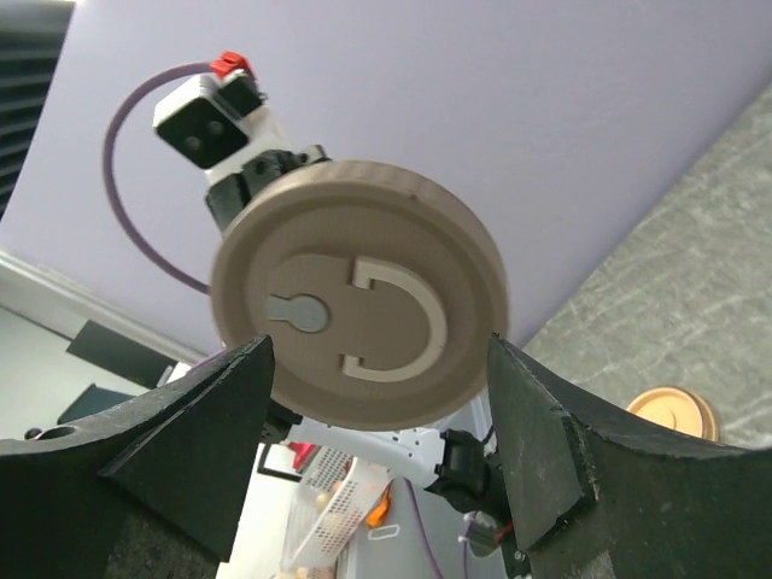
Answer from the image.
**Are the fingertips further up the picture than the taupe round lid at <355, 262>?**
no

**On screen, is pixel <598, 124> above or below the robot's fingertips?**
above

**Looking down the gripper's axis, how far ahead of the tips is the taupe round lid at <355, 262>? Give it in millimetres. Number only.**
33

